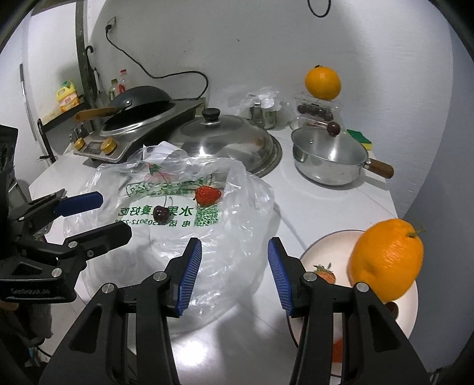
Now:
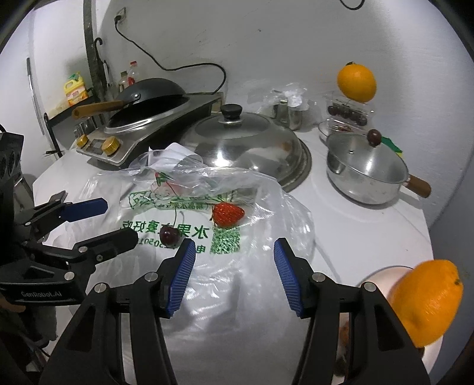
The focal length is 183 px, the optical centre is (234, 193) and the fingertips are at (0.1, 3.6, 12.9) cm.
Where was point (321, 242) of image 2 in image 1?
[286, 215]
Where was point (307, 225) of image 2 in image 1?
[268, 195]
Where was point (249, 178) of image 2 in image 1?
[223, 163]
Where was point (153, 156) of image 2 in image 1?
[146, 152]
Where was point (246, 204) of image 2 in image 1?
[222, 186]
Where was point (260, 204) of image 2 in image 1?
[231, 182]
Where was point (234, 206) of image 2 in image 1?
[213, 188]
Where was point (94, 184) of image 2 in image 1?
[98, 175]
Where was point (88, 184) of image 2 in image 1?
[93, 175]
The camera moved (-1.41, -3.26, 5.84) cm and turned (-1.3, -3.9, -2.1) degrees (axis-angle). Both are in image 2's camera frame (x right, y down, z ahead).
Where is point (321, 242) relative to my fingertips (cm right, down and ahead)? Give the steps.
Same point in image 1: (286, 215)
Lens distortion: too large to triangulate
Estimated depth ≈ 21.4 cm
Right of the camera ≈ 11.4 cm
Down from the camera ≈ 6.4 cm
From the fingertips = (right, down, depth) - fingertips = (11.4, 6.4, 21.4) - (0.1, 3.6, 12.9) = (11.3, 2.8, 8.5) cm
Is that point where the fingertips would close? no
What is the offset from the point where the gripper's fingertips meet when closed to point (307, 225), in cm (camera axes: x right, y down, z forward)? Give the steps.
Same point in image 1: (268, 195)
Lens distortion: small
Without the rotation = (268, 195) rotated by (1.3, 3.9, 2.1) degrees = (281, 192)
Parallax in y = 192 - 225 = -33 px
Pixels from centre = 192 - 193 = -1 px
Depth = (focal length · move down - pixels from centre · move ahead) / parallax = (183 · (-3.26) - (-1) · 5.84) / (-33) = (-596.58 - (-5.84)) / (-33) = -590.74 / (-33) = 17.9 cm
Right of the camera ≈ 7.7 cm
Down from the camera ≈ 3.3 cm
From the fingertips = (right, down, depth) - fingertips = (7.7, 3.3, 17.9) - (0.1, 3.6, 12.9) = (7.6, -0.3, 5.0) cm
Is that point where the fingertips would close? no
